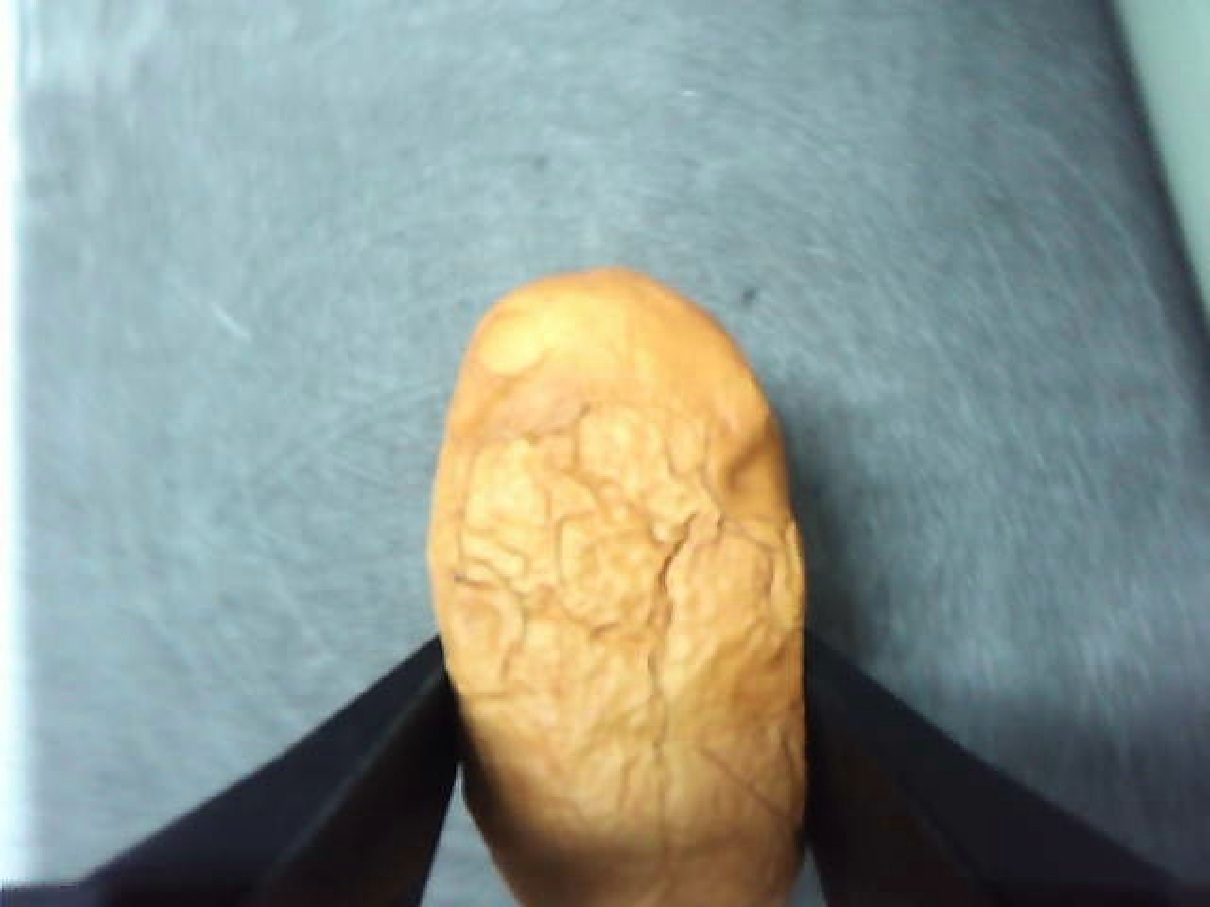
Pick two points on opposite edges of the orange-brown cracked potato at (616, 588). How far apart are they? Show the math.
Physical span: about 4.4 cm
Edges: (433, 588), (802, 588)
Span in pixels = 802 - 433 = 369 px
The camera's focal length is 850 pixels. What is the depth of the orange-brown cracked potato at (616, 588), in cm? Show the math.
Depth = focal length * physical span / span in pixels = 850 * 4.4 / 369 = 10.1 cm
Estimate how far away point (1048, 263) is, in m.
0.160
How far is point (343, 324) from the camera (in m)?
0.165
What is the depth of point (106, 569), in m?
0.157
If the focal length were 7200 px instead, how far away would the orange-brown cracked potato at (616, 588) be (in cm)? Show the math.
Depth = focal length * physical span / span in pixels = 7200 * 4.4 / 369 = 85.9 cm
